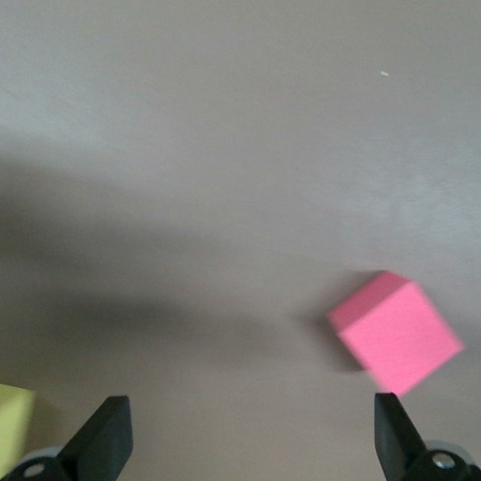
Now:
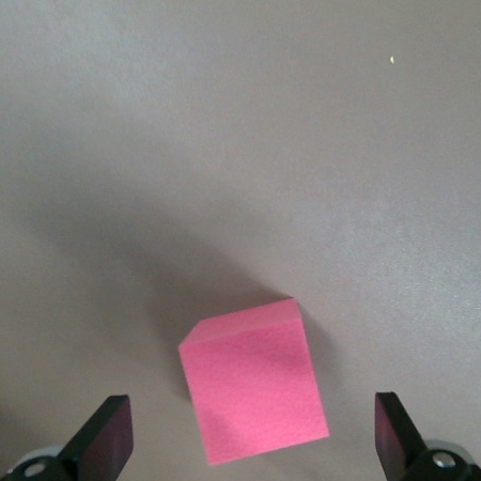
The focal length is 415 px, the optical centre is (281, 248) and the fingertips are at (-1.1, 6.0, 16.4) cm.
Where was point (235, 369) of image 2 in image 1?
[383, 332]
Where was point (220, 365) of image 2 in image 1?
[374, 333]
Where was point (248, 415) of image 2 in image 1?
[404, 357]
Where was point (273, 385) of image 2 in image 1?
[410, 332]
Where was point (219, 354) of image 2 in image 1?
[372, 326]
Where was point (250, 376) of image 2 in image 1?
[394, 333]
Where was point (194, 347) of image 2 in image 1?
[353, 330]
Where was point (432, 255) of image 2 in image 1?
[469, 199]
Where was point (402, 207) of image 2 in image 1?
[435, 174]
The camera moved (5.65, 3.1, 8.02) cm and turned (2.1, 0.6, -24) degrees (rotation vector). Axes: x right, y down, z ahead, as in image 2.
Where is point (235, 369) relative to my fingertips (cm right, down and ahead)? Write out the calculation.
Match in image 1: (383, 332)
Lens distortion: small
Corrected for the turn = (383, 332) rotated by (-2.1, -0.6, 24) degrees = (333, 381)
Shift in x = 333 − 235 = 98 px
Pixels from centre = 333 − 281 = 52 px
Depth = (focal length × move right − pixels from centre × move ahead) ÷ shift = (415 × 5.65 − 52 × 8.02) ÷ 98 = (2344.75 − 417.04) ÷ 98 = 1927.71 ÷ 98 = 19.7 cm
Right of the camera = (x − centre x) × depth ÷ focal length = (235 − 281) × 19.7 ÷ 415 = -2.2 cm
Down from the camera = (y − centre y) × depth ÷ focal length = (369 − 248) × 19.7 ÷ 415 = 5.7 cm
From the fingertips = (right, down, depth) − fingertips = (-2.2, 5.7, 19.7) − (-1.1, 6.0, 16.4) = (-1.1, -0.3, 3.3) cm
Would closing now pinch that exact spot? no
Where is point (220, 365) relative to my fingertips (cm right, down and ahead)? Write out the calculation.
Match in image 1: (374, 333)
Lens distortion: small
Corrected for the turn = (374, 333) rotated by (-2.1, -0.6, 24) degrees = (324, 378)
Shift in x = 324 − 220 = 104 px
Pixels from centre = 324 − 281 = 43 px
Depth = (focal length × move right − pixels from centre × move ahead) ÷ shift = (415 × 5.65 − 43 × 8.02) ÷ 104 = (2344.75 − 344.86) ÷ 104 = 1999.89 ÷ 104 = 19.2 cm
Right of the camera = (x − centre x) × depth ÷ focal length = (220 − 281) × 19.2 ÷ 415 = -2.8 cm
Down from the camera = (y − centre y) × depth ÷ focal length = (365 − 248) × 19.2 ÷ 415 = 5.4 cm
From the fingertips = (right, down, depth) − fingertips = (-2.8, 5.4, 19.2) − (-1.1, 6.0, 16.4) = (-1.7, -0.6, 2.8) cm
Would closing now pinch that exact spot? no
